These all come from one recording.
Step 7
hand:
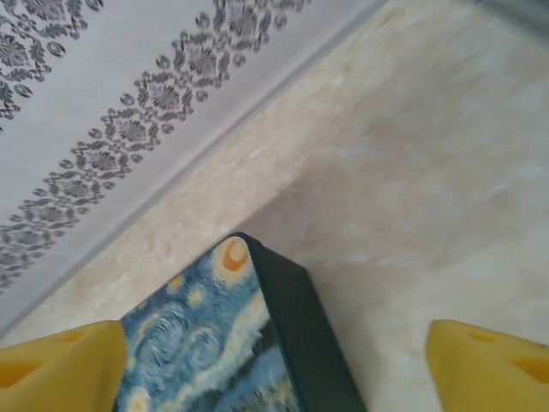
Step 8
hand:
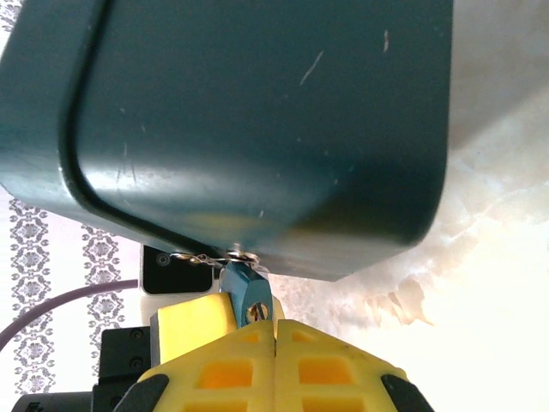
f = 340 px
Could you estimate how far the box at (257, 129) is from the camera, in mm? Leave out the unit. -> 54
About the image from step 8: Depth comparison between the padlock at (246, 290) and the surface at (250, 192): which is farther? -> padlock at (246, 290)
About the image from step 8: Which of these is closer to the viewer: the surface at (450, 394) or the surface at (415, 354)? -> surface at (450, 394)
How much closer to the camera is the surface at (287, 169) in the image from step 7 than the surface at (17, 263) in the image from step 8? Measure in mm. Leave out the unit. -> 354
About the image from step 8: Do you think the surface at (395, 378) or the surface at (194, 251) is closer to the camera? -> surface at (395, 378)
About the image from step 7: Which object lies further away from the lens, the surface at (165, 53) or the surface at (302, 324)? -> surface at (165, 53)
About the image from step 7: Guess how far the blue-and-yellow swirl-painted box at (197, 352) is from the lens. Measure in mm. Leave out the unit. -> 198
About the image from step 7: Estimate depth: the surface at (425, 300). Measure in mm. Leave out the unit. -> 206
